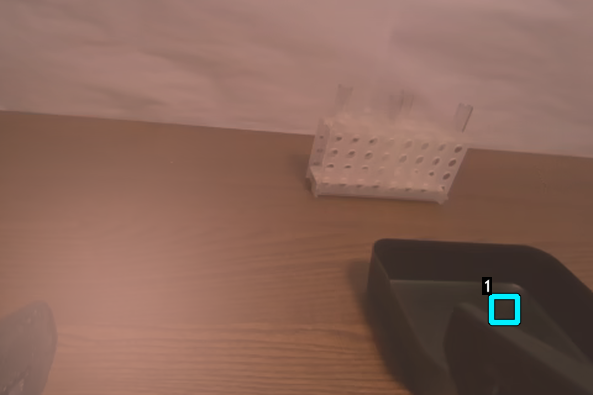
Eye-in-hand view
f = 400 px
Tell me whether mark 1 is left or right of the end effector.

right

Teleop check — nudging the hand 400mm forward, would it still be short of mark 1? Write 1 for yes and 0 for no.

0

